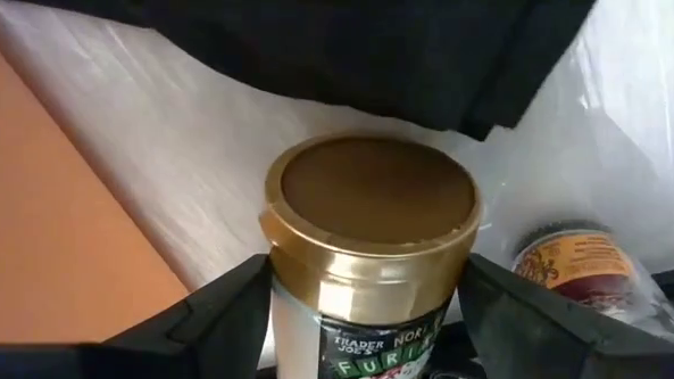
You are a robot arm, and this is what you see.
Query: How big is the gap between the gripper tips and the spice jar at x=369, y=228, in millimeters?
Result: about 28 mm
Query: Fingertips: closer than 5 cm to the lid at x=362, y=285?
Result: yes
